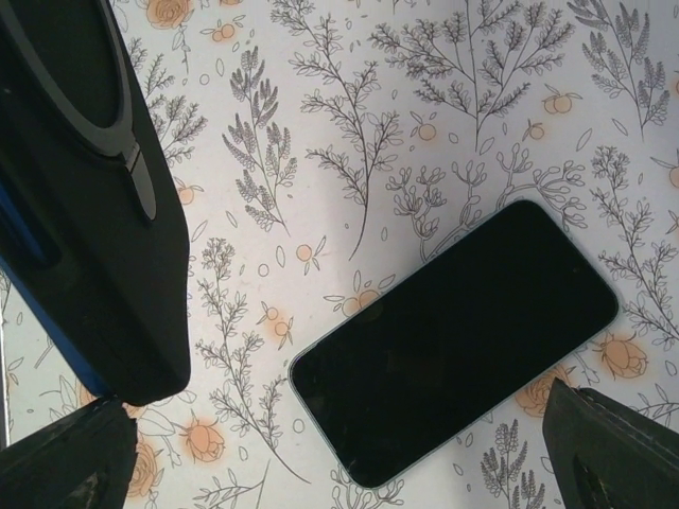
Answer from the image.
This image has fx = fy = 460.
Measure the surface at (515, 186) to the surface at (347, 414), straight line. A rough figure will do.

Approx. 14 cm.

Camera-to-floral-print tabletop @ (419, 95) range? A rough figure will do.

Approx. 24 cm.

I wonder if the surface at (627, 22) is further away from the camera than the surface at (12, 104).

Yep.

Not the pixel distance, the real one: how far is the floral-print tabletop @ (419, 95) from the black phone case @ (48, 191)? A rough figure will do.

Approx. 21 cm.

I'm trying to figure out how much farther back the surface at (534, 56) is than the black phone case @ (48, 191). Any idea? A rough figure will do.

Approx. 17 cm.

Distance of the surface at (438, 328) from camera < 10 cm?

Nope.

